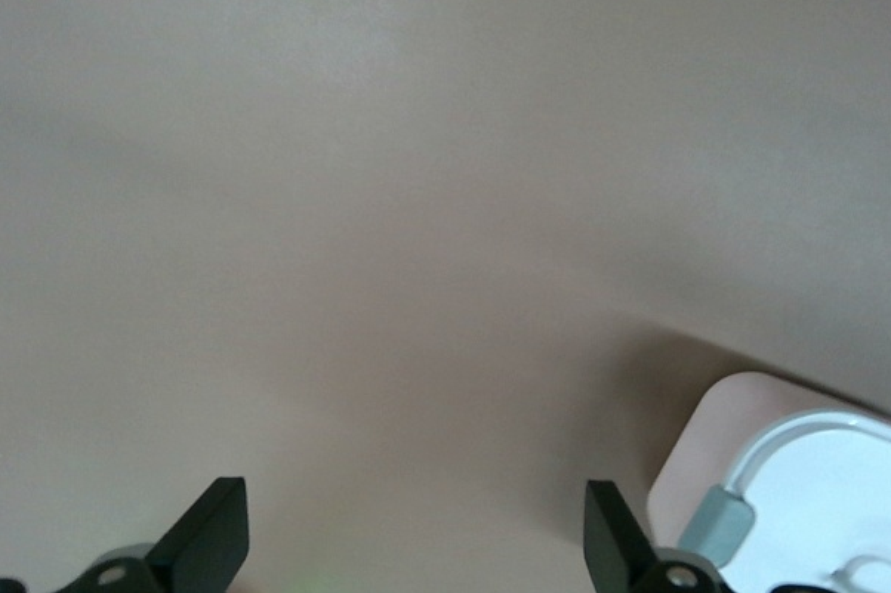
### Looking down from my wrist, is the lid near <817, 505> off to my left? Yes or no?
no

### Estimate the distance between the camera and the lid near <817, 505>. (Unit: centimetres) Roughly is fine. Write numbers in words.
forty-one centimetres

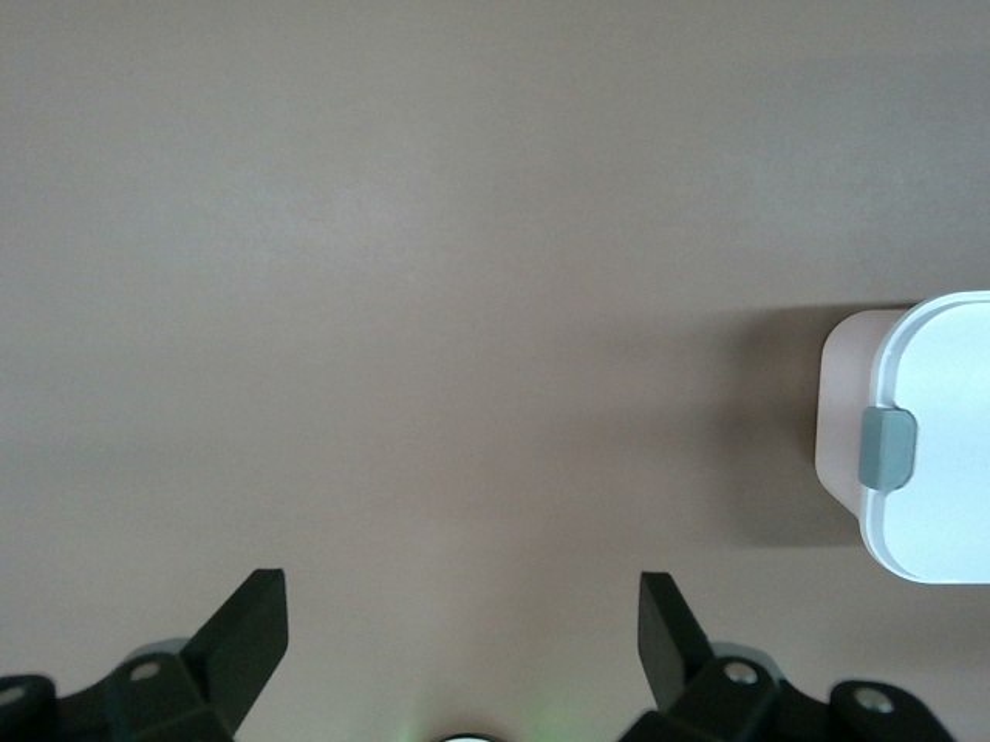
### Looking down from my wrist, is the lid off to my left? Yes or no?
no

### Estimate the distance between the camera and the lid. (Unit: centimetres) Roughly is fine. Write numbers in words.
forty-six centimetres

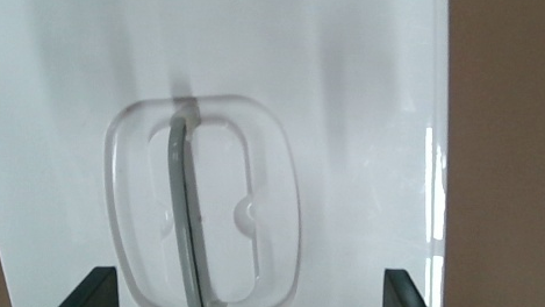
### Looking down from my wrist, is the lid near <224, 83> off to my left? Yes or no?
yes

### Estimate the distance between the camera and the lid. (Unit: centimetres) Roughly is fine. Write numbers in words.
twenty-one centimetres

